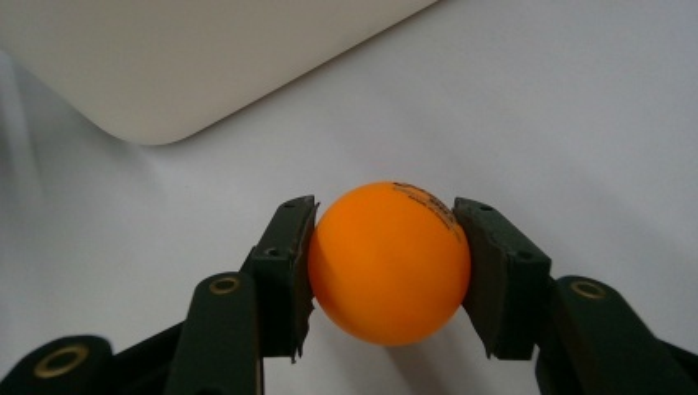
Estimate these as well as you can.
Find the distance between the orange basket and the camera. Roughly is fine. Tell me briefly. No orange basket in view, so I can't say.
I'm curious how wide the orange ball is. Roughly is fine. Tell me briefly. Best guess: 32 millimetres.
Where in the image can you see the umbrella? I can't tell, because I don't see any umbrella.
